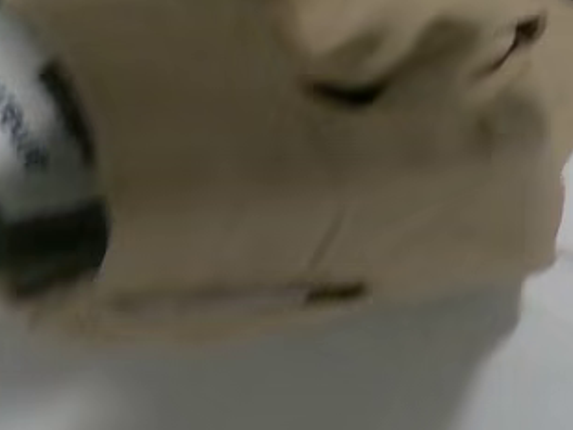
[request] How much larger is the depth of the surface at (501, 306) than that of the surface at (475, 408)? Reply in plain English.
[reply] Around 3.3 centimetres, I think.
[request] How much larger is the depth of the surface at (518, 282) than that of the surface at (429, 406)? Reply in plain English.
[reply] Around 4.2 centimetres, I think.
[request] Let me know the depth of the surface at (416, 371). Reply in plain English.
[reply] Depth: 18.4 centimetres.
[request] Range to the surface at (551, 421)? Reply in plain English.
[reply] Roughly 17.8 centimetres from the viewpoint.
[request] What depth does the camera see the surface at (253, 412) at? Reply in plain English.
[reply] Its depth is about 16.8 centimetres.
[request] What's the 3D distance the surface at (501, 306) to the surface at (253, 412)? Reply in plain English.
[reply] That's roughly 8.1 centimetres.
[request] Quick check: how far is the surface at (429, 406) from the surface at (416, 371)? Reply in plain English.
[reply] I get 1.1 centimetres.
